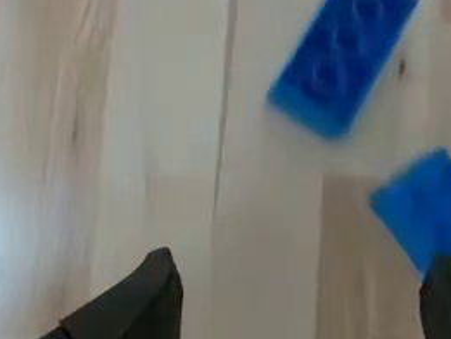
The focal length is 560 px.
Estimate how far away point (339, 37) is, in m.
0.214
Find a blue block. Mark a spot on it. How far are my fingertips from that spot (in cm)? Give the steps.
Where the fingertips would meet: at (298, 282), depth: about 11.0 cm
Blue block: at (320, 90), depth: about 20.7 cm
Ahead = object depth - fingertip depth = 20.7 - 11.0 = 9.7 cm
Right of the fingertips: about 1.7 cm
Down from the fingertips: about -5.4 cm
Total distance = sqrt(ahead^2 + right^2 + down^2) = sqrt(9.7^2 + 1.7^2 + (-5.4)^2) = 11.2 cm
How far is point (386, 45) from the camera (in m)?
0.216
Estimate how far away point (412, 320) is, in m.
0.229
